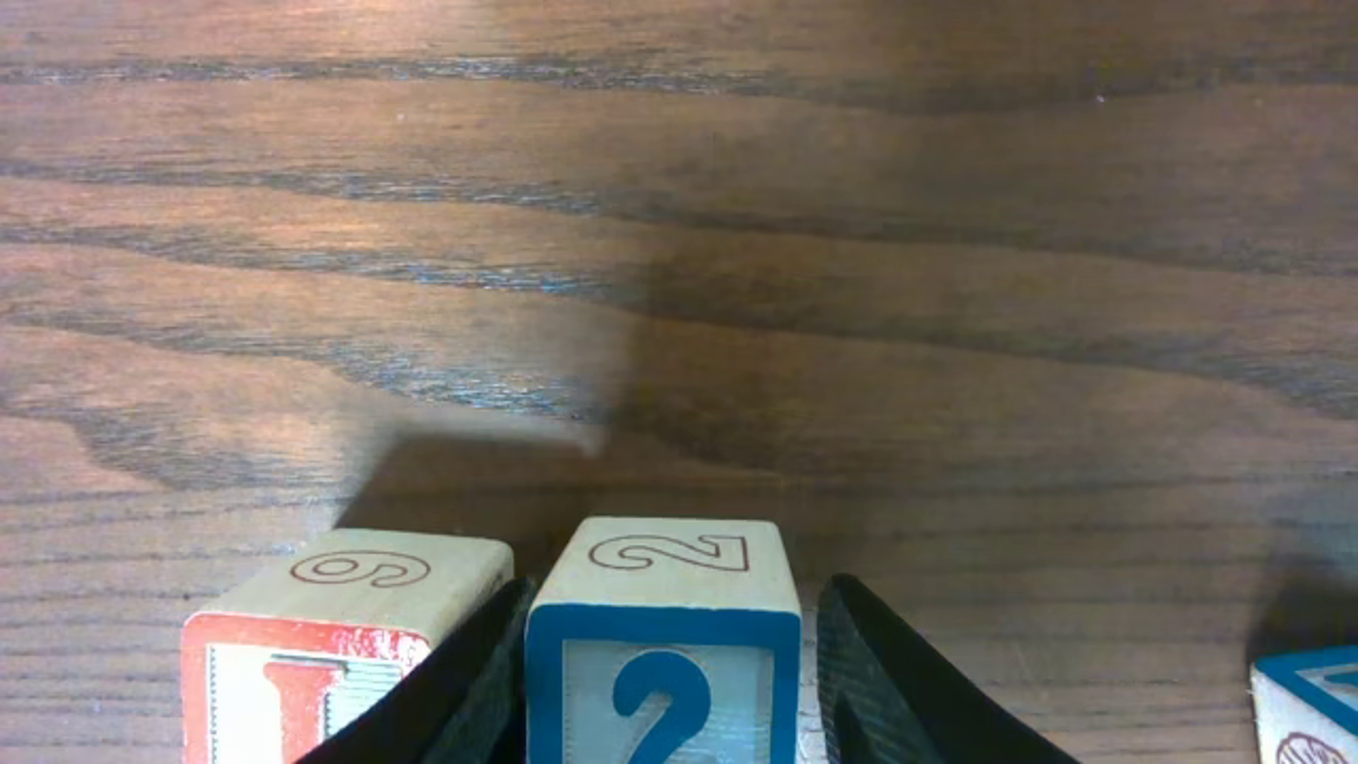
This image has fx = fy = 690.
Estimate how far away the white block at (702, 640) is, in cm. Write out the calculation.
Physical size ≈ 2.9 cm
Edge pixels: (527, 640), (798, 640)
Apparent size = 798 - 527 = 271 px
Distance = focal length * physical size / apparent size = 690 * 2.9 / 271 = 7.4 cm
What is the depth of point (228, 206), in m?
0.102
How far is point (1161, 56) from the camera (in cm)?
9.2
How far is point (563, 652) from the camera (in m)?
0.073
